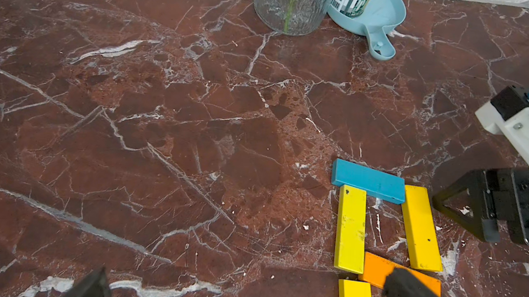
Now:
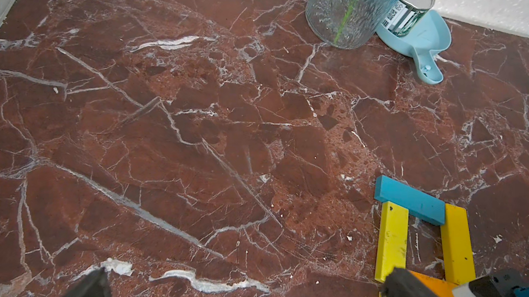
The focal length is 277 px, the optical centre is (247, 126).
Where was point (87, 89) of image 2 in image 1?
[26, 106]
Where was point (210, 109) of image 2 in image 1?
[156, 112]
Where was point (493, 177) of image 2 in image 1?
[458, 148]
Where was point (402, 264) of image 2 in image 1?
[361, 248]
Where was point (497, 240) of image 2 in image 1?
[464, 211]
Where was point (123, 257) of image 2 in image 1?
[64, 274]
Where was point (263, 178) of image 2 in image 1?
[213, 176]
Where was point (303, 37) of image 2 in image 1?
[253, 28]
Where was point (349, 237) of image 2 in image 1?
[305, 226]
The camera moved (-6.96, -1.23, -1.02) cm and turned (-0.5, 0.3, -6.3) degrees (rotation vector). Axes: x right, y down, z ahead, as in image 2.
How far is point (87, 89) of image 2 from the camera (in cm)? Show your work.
Same point in image 1: (26, 106)
Lens distortion: small
Corrected for the turn = (26, 106) rotated by (0.5, -0.3, 6.3) degrees = (27, 79)
Disparity in x = 27 − 87 = -60 px
Pixels from centre = 27 − 247 = -220 px
Depth = (focal length × move right − pixels from centre × move ahead) / disparity = (277 × (-6.96) − (-220) × (-1.02)) / (-60) = (-1927.92 − 224.4) / (-60) = -2152.32 / (-60) = 35.9 cm
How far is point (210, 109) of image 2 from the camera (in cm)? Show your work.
Same point in image 1: (156, 112)
Lens distortion: small
Corrected for the turn = (156, 112) rotated by (0.5, -0.3, 6.3) degrees = (157, 100)
Disparity in x = 157 − 210 = -53 px
Pixels from centre = 157 − 247 = -90 px
Depth = (focal length × move right − pixels from centre × move ahead) / disparity = (277 × (-6.96) − (-90) × (-1.02)) / (-53) = (-1927.92 − 91.8) / (-53) = -2019.72 / (-53) = 38.1 cm
